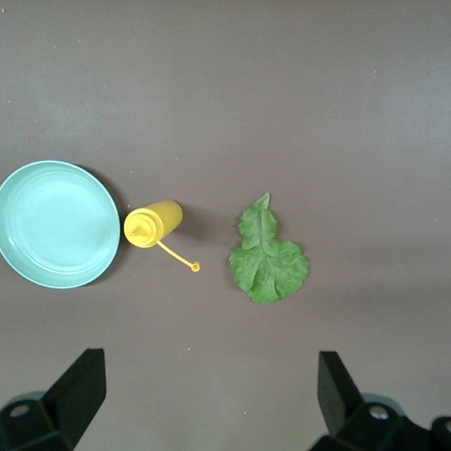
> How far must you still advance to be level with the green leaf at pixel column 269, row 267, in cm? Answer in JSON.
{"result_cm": 39.9}
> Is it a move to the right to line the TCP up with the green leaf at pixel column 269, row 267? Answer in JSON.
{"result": true}
